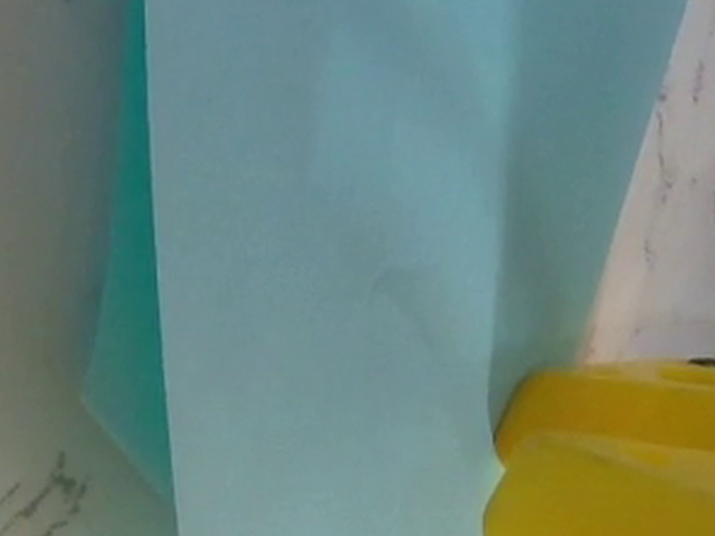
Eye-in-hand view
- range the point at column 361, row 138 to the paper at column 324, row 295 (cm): 1.8
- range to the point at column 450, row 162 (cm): 11.9
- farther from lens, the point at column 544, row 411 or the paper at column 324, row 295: point at column 544, row 411
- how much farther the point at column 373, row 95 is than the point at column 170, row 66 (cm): 2.0
